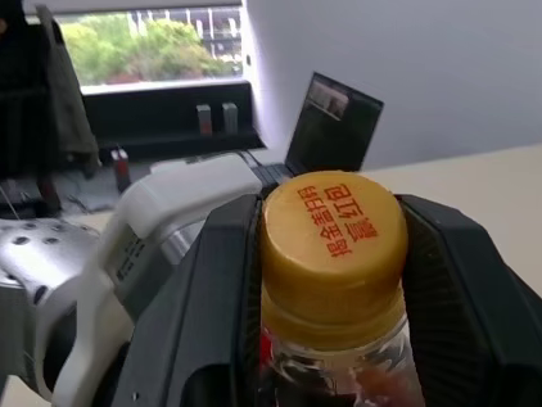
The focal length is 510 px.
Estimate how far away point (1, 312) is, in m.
0.205
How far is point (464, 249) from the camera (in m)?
0.076
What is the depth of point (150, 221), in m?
0.136
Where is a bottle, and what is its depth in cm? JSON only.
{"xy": [340, 392], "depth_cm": 10.0}
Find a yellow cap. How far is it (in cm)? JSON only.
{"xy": [335, 235], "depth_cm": 8.6}
